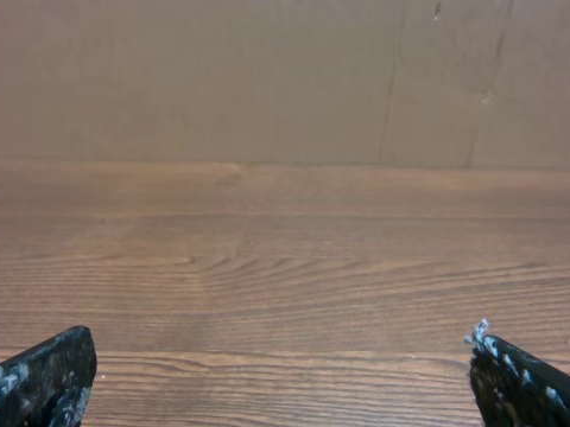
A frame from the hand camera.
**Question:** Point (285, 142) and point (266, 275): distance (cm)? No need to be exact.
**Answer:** 29

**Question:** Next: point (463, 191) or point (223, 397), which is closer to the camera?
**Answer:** point (223, 397)

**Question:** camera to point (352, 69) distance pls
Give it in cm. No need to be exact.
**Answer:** 55

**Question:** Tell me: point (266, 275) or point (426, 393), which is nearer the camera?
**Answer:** point (426, 393)

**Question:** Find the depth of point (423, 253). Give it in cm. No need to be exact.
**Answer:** 42

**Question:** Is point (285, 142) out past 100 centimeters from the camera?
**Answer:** no

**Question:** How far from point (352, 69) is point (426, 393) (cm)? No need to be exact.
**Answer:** 44

